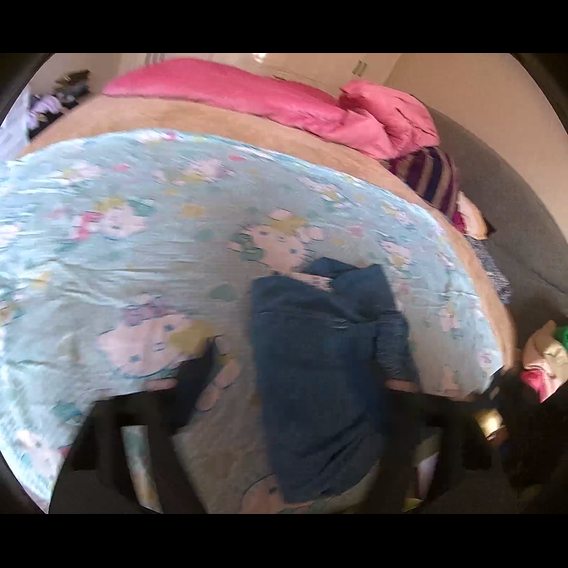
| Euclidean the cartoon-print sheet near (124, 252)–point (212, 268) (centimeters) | 10.2 |
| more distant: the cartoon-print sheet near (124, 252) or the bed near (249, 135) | bed |
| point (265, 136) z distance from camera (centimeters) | 47.8 |
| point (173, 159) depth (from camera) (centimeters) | 29.6 |
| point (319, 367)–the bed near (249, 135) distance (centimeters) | 54.8 |
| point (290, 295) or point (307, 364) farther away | point (290, 295) |
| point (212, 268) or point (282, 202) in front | point (212, 268) |
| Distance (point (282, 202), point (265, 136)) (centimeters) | 31.6 |
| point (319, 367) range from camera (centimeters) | 15.6 |
